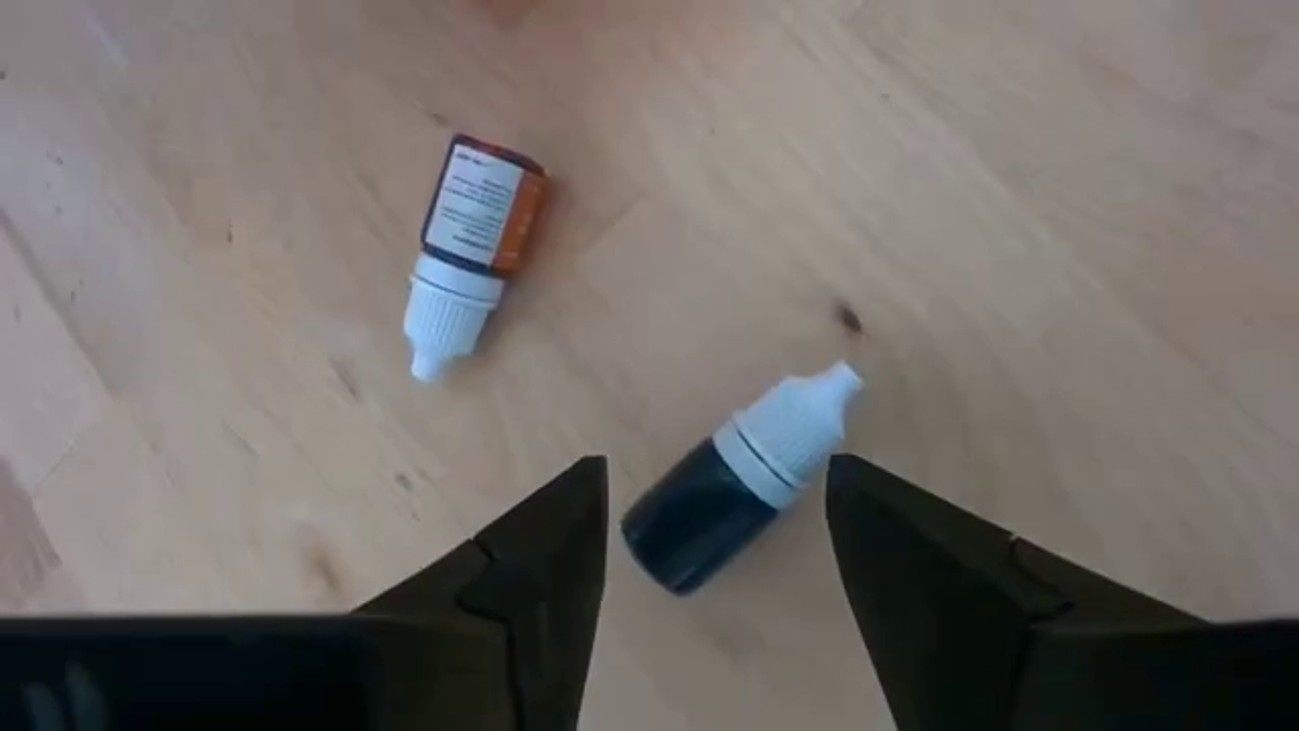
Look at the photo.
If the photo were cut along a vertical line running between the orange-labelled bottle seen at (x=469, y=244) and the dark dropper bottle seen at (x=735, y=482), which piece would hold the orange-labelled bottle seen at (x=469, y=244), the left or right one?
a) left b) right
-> a
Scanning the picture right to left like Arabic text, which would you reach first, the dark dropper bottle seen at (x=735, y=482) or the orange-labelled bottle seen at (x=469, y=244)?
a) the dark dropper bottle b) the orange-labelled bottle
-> a
